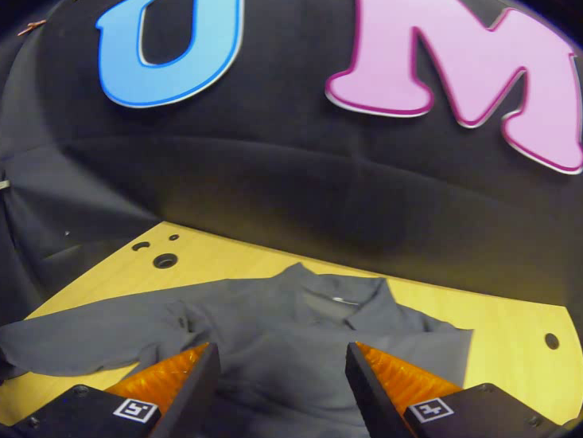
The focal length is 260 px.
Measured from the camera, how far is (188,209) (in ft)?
1.724

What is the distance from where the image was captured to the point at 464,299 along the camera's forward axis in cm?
40.1

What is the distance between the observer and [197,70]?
0.271 metres

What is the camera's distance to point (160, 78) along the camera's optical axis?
28.0cm

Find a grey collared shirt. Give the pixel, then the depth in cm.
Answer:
[289,329], 31.7 cm

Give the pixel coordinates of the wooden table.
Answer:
(511, 321)

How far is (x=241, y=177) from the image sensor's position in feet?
1.328

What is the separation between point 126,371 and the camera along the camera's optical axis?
228mm

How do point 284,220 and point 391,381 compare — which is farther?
point 284,220

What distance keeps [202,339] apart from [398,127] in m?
0.374

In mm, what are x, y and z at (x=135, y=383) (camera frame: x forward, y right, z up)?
(76, -71, -82)

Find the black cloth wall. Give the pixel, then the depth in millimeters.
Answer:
(329, 186), 361 millimeters

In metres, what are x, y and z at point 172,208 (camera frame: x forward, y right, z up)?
(0.543, -0.272, 0.032)

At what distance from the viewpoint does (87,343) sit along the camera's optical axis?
0.244 m

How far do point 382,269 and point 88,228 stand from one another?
0.764 m

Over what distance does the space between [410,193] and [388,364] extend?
0.904 feet

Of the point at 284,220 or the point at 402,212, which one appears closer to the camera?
the point at 402,212

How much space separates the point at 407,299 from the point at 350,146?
12.47 inches

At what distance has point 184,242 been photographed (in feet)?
1.833

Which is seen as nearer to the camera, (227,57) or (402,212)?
(227,57)
